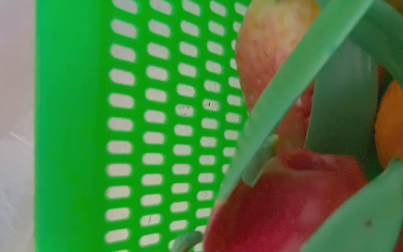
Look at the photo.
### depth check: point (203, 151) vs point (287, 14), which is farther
Point (203, 151).

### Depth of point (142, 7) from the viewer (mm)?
125mm.

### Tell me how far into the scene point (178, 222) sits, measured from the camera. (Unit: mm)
135mm.

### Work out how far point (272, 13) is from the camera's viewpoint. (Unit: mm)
112mm.

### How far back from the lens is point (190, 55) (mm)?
135mm.

